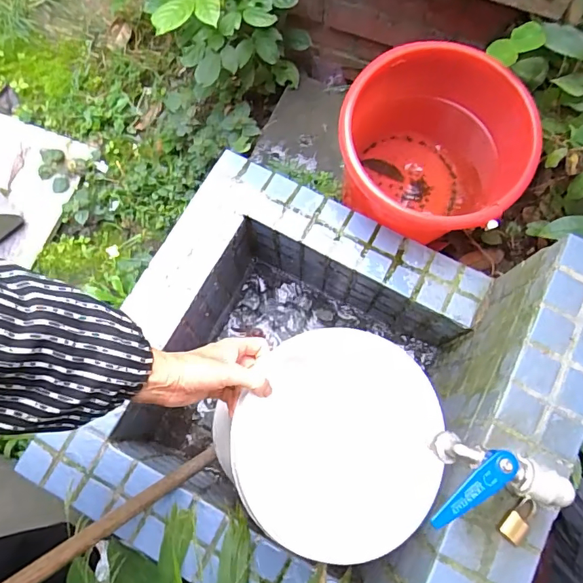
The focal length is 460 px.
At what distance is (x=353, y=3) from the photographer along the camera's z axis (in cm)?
86.7

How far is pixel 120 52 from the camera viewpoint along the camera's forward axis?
120.1 centimetres

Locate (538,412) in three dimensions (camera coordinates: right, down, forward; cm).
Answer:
(26.6, 13.0, 49.8)

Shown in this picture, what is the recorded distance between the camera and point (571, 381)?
1.667 feet

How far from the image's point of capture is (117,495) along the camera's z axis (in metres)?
0.642

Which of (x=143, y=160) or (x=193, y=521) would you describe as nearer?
(x=193, y=521)

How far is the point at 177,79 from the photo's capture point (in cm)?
118.6

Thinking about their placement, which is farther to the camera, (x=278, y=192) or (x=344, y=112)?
(x=278, y=192)

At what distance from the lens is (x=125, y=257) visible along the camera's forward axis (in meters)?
1.067

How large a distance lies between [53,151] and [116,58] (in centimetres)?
30.1

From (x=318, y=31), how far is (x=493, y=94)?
15.56 inches

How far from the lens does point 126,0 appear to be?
3.974ft

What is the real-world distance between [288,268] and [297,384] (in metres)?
0.458

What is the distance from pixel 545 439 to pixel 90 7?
1.450 metres

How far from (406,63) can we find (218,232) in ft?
1.374

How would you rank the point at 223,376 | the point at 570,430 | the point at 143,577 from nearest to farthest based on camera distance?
the point at 223,376 → the point at 570,430 → the point at 143,577

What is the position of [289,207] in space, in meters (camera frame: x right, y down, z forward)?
(-0.004, -0.141, 0.773)

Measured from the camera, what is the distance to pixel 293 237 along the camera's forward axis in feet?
2.510

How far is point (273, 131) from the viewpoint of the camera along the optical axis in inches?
39.33

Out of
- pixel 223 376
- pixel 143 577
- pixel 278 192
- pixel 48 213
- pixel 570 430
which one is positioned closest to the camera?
pixel 223 376

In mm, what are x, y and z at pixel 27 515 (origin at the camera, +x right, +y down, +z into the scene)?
(-473, 400, 826)

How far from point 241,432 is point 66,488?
0.335 metres

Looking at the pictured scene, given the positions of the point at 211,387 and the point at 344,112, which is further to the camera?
the point at 344,112
